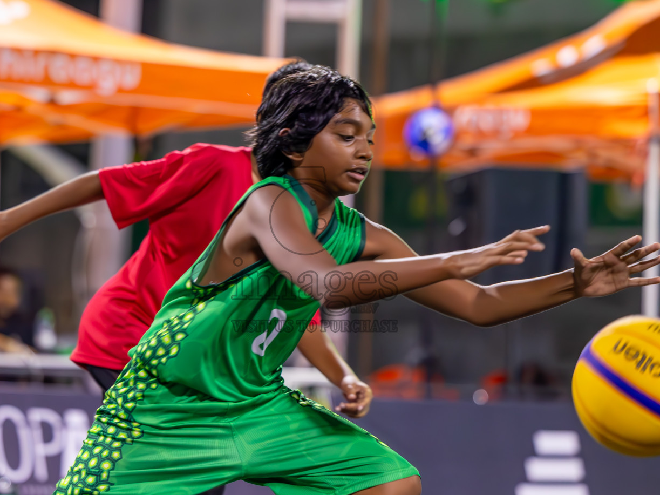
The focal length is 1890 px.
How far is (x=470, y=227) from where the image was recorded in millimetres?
14431

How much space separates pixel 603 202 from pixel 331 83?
58.4 ft

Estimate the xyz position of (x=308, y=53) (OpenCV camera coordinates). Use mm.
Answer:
(-263, -2364, 23048)

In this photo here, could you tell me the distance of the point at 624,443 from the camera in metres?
5.84

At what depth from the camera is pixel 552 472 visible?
11.5 meters

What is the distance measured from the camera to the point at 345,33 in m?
14.8

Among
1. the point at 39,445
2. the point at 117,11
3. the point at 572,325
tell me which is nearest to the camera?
the point at 39,445

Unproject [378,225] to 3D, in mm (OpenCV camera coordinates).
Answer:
(141, -65, 5560)

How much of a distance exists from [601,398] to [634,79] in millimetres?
8121

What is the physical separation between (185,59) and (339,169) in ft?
25.3

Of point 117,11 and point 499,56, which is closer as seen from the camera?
point 117,11

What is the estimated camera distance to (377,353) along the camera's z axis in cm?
2232

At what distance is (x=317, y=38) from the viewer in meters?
23.1

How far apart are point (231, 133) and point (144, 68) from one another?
1057cm

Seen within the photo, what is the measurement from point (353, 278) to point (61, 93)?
1047 centimetres

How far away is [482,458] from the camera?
11.4 m

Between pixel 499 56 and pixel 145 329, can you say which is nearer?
pixel 145 329

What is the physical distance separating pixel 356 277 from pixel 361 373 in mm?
12760

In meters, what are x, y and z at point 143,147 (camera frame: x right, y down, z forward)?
(-1.63, -0.87, 16.47)

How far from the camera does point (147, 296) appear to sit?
6241 mm

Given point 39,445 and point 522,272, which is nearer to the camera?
point 39,445

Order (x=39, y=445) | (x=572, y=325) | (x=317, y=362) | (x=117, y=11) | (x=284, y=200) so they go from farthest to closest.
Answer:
(x=572, y=325) → (x=117, y=11) → (x=39, y=445) → (x=317, y=362) → (x=284, y=200)

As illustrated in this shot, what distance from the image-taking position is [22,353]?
13.1 metres
